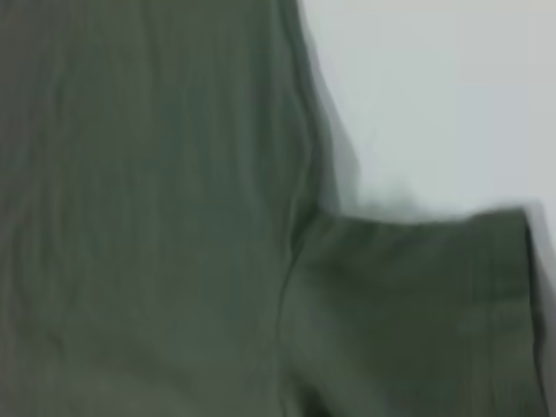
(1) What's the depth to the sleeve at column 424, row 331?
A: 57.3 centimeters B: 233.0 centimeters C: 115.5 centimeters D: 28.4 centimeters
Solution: D
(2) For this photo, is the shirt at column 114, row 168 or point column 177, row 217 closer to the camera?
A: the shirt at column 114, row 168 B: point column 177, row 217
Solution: B
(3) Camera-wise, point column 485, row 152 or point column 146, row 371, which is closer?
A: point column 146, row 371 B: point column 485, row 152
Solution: B
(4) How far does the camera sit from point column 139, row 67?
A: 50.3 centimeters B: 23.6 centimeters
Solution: A
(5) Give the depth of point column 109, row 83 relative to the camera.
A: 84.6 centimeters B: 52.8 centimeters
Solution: B
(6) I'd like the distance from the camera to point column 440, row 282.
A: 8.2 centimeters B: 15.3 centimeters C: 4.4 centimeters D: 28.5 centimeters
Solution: D
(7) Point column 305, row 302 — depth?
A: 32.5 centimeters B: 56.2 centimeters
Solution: A
